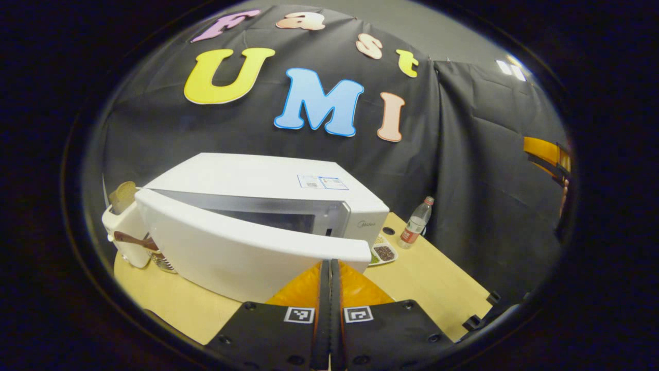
pale wooden counter position in the image = (427, 278)
